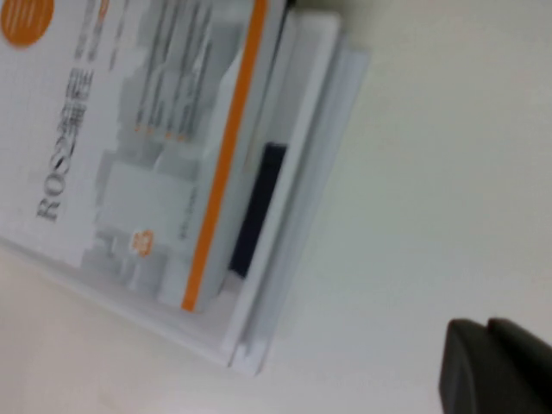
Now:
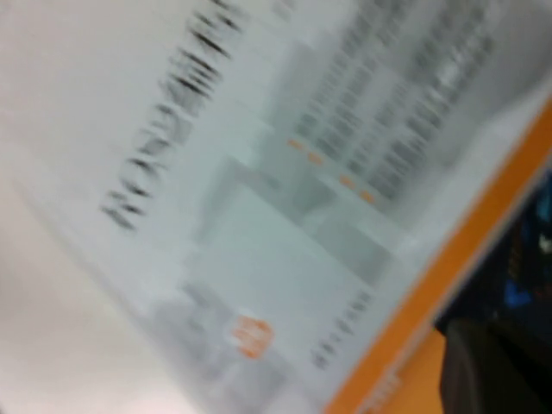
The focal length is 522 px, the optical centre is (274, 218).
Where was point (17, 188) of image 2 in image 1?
out of view
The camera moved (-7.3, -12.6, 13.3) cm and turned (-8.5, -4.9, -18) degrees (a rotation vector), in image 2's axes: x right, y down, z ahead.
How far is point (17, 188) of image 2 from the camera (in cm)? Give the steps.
Same point in image 1: out of view, so can't triangulate
Estimated depth ≈ 32.5 cm
